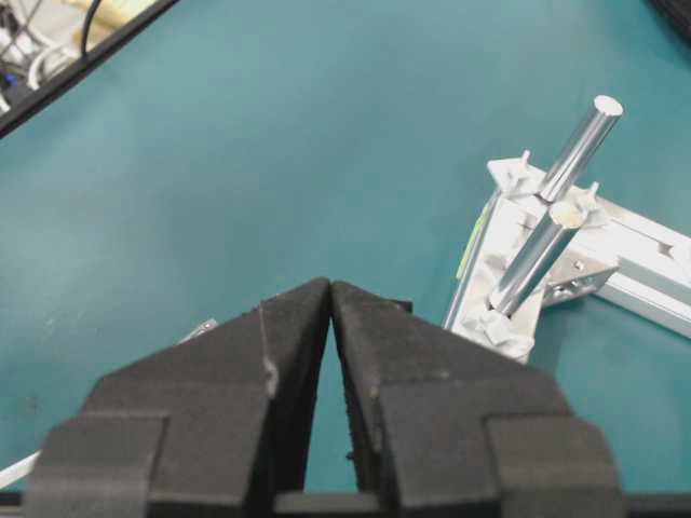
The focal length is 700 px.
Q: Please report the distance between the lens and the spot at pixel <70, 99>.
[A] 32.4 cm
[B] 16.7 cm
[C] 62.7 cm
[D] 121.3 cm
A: A
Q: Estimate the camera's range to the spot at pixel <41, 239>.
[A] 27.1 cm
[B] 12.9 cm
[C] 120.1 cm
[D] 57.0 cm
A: A
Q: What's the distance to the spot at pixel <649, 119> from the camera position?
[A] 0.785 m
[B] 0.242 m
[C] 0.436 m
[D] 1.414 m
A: C
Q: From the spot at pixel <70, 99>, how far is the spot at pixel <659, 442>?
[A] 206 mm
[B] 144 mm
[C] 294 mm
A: C
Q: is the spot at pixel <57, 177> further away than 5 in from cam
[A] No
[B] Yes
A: B
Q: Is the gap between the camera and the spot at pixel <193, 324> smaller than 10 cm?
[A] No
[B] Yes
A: A
